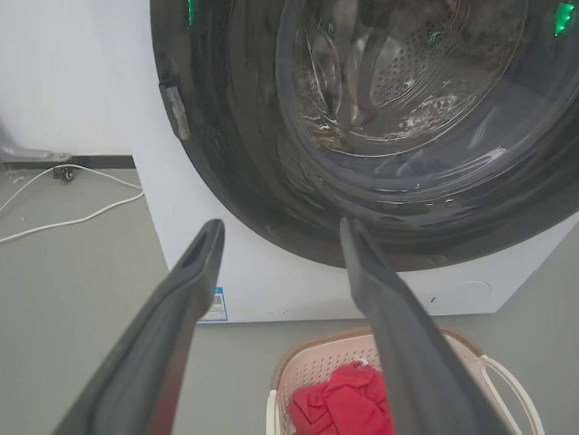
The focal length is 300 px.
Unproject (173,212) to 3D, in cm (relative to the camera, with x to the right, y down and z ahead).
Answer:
(-15.2, -0.6, 38.6)

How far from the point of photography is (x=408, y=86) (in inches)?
13.45

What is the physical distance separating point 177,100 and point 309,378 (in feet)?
1.470

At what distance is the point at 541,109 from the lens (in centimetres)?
31.5

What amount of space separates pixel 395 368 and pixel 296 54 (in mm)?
295

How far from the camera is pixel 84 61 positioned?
0.805m

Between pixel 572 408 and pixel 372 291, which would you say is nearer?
pixel 372 291

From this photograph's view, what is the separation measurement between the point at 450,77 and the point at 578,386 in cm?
62.2

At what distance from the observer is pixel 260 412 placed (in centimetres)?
49.3

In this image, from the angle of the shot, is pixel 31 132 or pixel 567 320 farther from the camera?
pixel 31 132

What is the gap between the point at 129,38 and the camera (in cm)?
24.4

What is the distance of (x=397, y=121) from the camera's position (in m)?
0.367

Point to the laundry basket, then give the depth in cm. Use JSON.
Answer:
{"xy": [321, 368], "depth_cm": 47.6}

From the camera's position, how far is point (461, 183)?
0.370m

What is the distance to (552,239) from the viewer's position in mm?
466

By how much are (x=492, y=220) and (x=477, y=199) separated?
35 millimetres

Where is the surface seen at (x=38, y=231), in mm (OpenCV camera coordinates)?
(-701, 38, 803)

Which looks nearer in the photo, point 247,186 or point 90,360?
point 247,186
